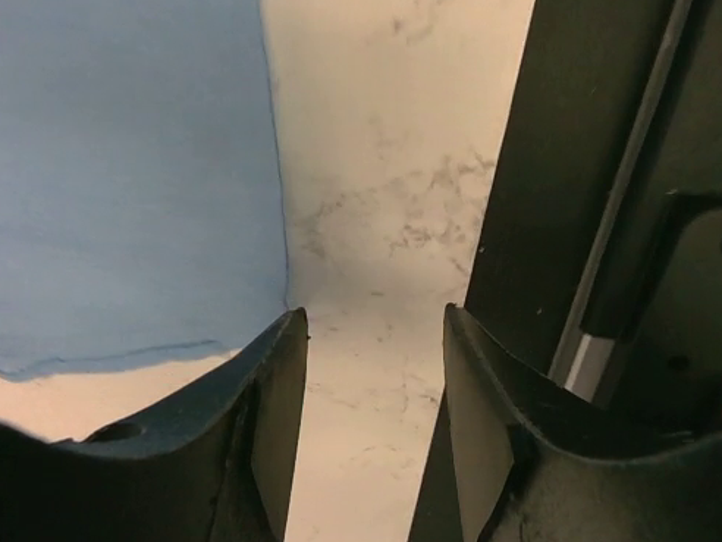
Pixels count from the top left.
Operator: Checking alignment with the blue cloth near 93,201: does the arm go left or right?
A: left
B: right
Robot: A: left
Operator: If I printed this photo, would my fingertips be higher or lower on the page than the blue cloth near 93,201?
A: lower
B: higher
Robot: A: lower
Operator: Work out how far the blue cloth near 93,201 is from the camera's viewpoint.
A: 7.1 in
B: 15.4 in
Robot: A: 7.1 in
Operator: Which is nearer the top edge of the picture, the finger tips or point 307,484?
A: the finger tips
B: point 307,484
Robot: A: the finger tips
